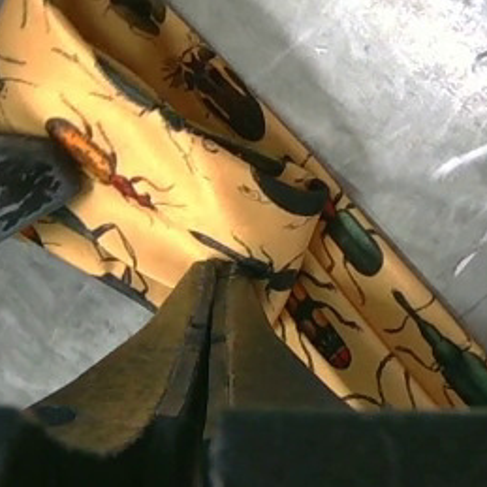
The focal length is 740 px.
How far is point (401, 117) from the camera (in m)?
0.13
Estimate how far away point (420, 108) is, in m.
0.13
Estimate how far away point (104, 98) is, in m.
0.13
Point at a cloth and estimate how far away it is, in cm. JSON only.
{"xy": [93, 66], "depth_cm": 13.2}
